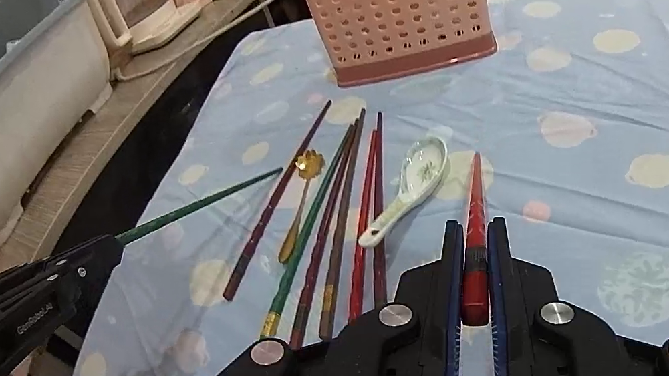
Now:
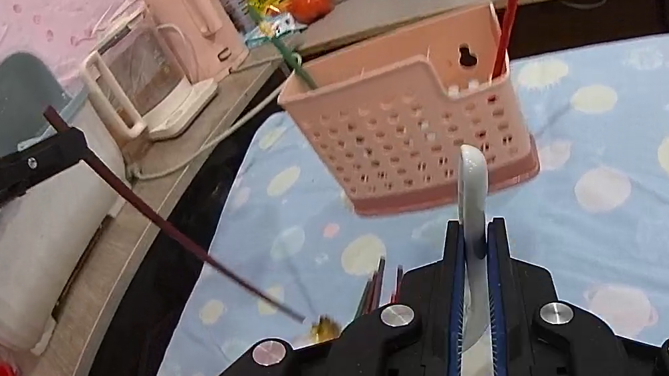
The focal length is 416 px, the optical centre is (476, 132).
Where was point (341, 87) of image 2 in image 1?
out of view
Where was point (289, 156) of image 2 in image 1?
[271, 57]
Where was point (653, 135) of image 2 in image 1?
[589, 30]
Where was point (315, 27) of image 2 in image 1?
out of view
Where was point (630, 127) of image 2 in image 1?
[571, 25]
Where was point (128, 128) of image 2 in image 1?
[115, 38]
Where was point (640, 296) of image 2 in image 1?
[582, 119]
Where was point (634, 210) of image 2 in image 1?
[574, 70]
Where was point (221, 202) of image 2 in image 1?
[192, 116]
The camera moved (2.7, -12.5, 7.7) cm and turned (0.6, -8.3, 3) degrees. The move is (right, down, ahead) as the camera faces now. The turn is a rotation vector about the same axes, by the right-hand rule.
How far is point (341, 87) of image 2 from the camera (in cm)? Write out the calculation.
In image 1: out of view, so can't triangulate
Depth by eye ~ 29.6 cm
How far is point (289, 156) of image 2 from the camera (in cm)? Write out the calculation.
In image 1: (271, 57)
Lens distortion: too large to triangulate
Depth by eye ~ 52.4 cm
